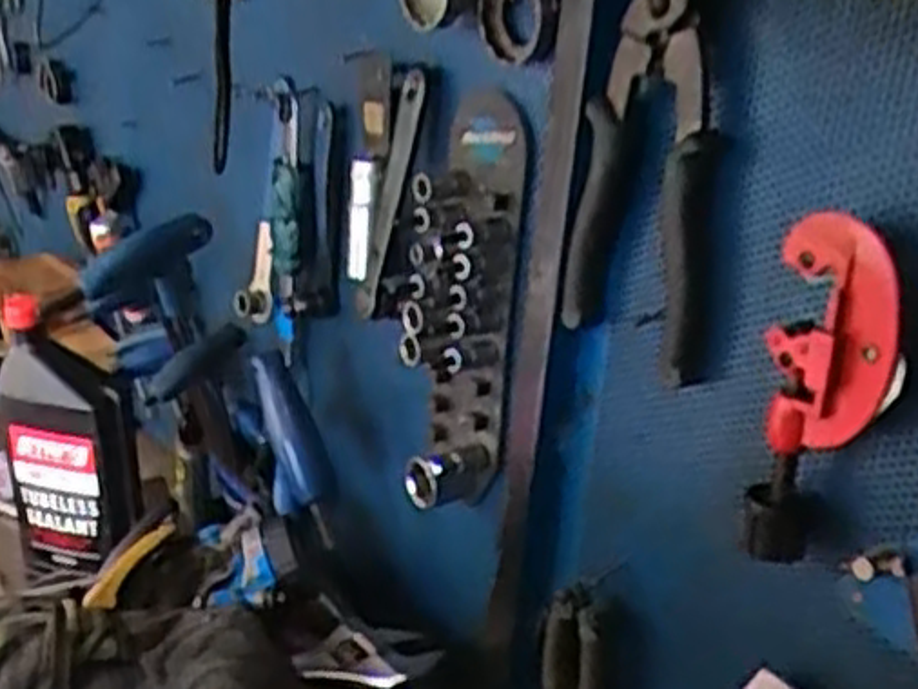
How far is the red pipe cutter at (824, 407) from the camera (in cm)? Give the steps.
Edge pixels: (837, 210), (793, 563)
True size across the line of sight ≈ 14.6 cm
Apparent size = √((837 - 793)² + (563 - 210)²) = 356 px
Focal length ≈ 1170 px
Distance from the camera = focal length × true size / apparent size = 1170 × 14.6 / 356 = 48.0 cm
